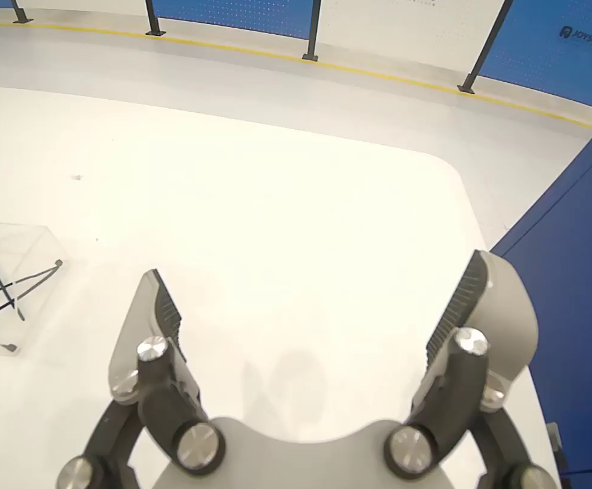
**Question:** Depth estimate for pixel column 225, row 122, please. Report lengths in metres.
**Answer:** The depth is 0.41 m.

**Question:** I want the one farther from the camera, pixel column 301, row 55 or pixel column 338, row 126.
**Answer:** Pixel column 301, row 55 is more distant.

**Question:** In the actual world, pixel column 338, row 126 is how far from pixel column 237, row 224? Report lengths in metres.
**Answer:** Just about 1.84 m.

